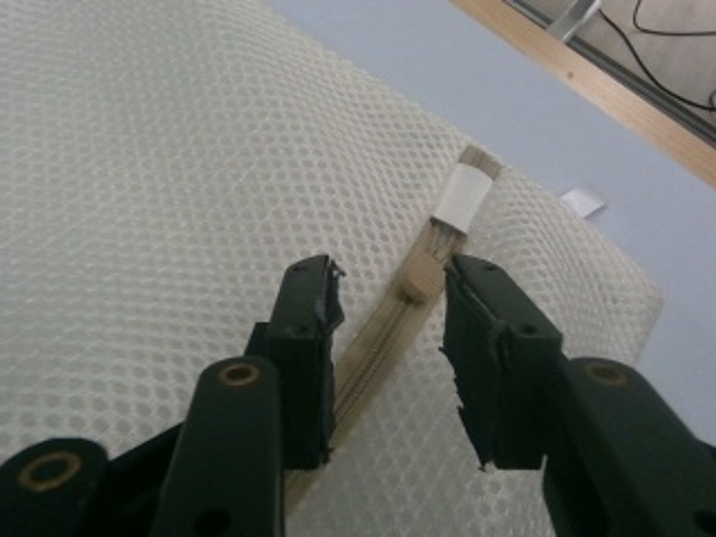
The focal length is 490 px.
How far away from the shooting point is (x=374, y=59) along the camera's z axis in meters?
0.191

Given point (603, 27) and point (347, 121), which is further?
point (603, 27)

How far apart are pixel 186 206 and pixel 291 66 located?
0.203ft

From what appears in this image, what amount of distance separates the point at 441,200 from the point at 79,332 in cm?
10.4

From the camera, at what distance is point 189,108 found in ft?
0.485

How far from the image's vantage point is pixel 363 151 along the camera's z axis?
0.154m

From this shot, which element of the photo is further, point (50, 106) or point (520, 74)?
point (520, 74)

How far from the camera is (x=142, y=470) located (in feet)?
0.205

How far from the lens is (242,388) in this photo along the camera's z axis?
6.6cm

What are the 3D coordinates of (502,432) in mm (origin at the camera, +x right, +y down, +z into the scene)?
(22, 25, 75)

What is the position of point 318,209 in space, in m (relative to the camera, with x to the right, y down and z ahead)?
(-0.010, -0.016, 0.130)

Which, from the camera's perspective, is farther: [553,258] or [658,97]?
[658,97]

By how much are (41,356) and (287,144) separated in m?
0.085

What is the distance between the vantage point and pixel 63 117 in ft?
0.454

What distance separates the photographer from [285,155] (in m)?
0.145

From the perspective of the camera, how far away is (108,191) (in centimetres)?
13.3

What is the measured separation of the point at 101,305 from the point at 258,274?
0.041 meters
